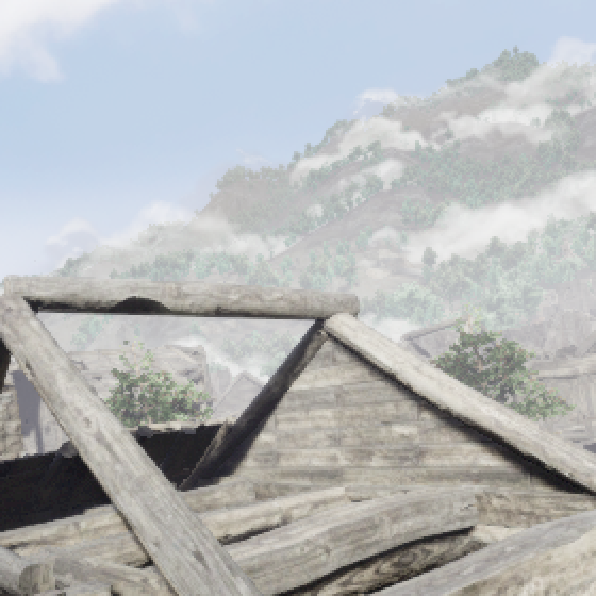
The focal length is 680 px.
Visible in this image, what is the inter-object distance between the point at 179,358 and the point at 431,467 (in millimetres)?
27924

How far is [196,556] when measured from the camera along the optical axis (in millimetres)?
4225

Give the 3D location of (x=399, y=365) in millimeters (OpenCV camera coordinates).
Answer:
(1271, 947, 9021)

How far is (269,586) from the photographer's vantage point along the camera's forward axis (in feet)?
19.6

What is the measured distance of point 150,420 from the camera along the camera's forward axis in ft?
69.4

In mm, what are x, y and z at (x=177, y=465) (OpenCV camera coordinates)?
(-2164, 3035, 11681)

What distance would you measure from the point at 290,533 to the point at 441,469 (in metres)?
2.68

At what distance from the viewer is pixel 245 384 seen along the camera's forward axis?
5527 centimetres

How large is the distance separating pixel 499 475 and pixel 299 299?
142 inches

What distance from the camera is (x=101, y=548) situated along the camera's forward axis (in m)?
7.22

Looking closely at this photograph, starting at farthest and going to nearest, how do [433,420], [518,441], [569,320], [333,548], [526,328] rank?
[526,328]
[569,320]
[433,420]
[518,441]
[333,548]

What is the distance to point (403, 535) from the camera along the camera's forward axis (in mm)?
7183

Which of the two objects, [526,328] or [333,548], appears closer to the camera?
[333,548]

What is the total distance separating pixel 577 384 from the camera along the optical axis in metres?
31.8

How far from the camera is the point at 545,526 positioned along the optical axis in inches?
215

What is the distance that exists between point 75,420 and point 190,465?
7.31m

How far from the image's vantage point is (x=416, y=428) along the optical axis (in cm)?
889

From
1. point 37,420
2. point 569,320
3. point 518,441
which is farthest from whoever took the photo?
point 569,320

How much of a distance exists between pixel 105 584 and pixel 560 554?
361 cm

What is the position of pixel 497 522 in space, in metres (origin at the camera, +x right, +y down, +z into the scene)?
(2.24, 2.61, 7.75)

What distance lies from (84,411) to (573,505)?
501 cm

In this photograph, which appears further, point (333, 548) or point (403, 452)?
point (403, 452)

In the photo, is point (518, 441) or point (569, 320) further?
point (569, 320)
